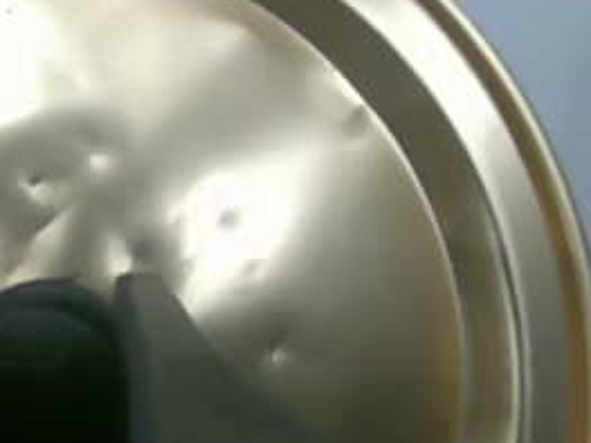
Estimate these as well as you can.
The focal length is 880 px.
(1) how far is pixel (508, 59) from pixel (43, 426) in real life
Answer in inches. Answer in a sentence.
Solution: The real-world distance between pixel (43, 426) and pixel (508, 59) is approximately 17.5 in.
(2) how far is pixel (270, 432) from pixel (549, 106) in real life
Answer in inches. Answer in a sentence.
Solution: The real-world distance between pixel (549, 106) and pixel (270, 432) is approximately 19.2 in.
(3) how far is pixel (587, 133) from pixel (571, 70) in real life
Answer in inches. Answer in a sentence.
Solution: The real-world distance between pixel (571, 70) and pixel (587, 133) is approximately 1.6 in.
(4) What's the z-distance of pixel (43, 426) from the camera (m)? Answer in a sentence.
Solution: Pixel (43, 426) sits 0.115 m from the camera.
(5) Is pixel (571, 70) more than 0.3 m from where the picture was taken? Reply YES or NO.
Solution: YES
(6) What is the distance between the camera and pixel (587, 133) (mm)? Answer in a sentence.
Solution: In this image, the depth of pixel (587, 133) is roughly 552 mm.
